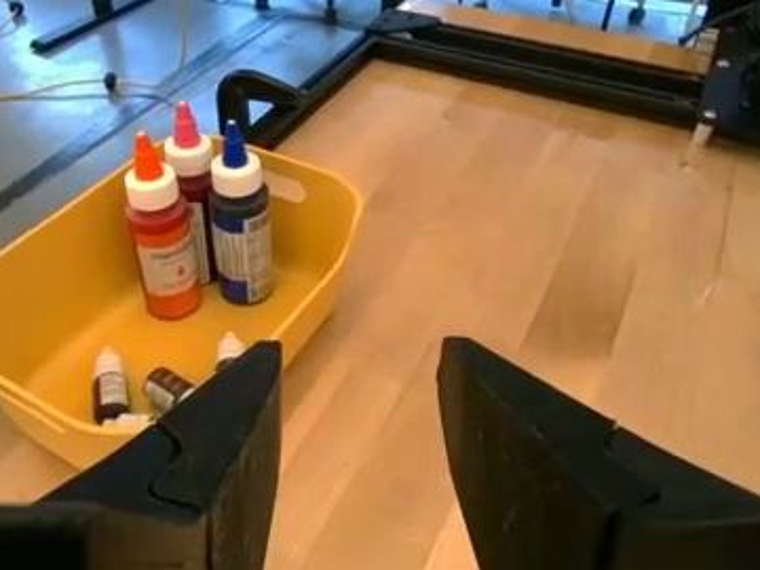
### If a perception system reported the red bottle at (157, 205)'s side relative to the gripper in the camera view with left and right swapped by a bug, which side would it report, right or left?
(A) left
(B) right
(B)

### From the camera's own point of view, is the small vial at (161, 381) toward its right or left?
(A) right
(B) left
(B)

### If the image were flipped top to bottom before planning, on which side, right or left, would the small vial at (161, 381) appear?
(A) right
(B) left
(B)

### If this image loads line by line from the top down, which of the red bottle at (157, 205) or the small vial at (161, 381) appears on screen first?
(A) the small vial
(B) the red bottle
(B)

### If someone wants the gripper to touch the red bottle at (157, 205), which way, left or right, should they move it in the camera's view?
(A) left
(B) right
(A)

